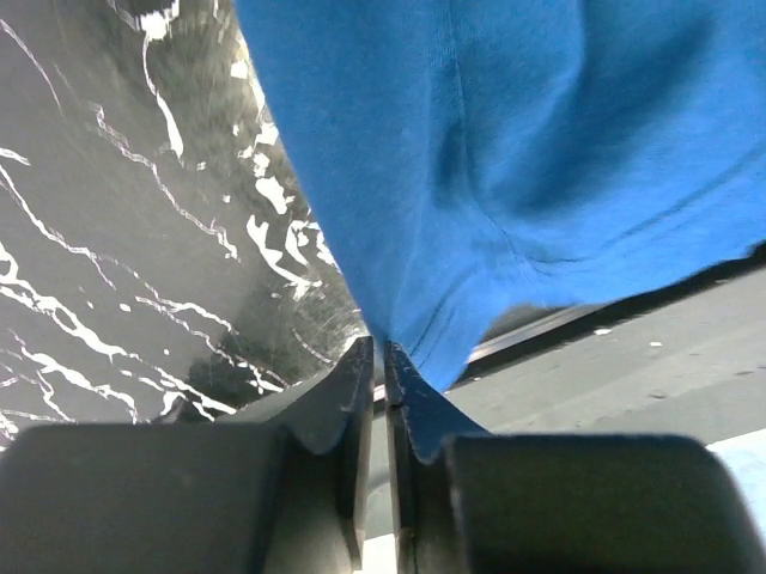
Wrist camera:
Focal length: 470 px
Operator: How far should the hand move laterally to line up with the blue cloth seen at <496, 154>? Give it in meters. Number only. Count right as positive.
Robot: 0.037
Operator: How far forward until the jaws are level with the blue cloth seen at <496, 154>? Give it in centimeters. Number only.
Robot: 4.7
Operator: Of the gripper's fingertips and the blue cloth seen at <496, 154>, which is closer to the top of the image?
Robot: the blue cloth seen at <496, 154>
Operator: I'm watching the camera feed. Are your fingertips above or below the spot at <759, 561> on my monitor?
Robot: above
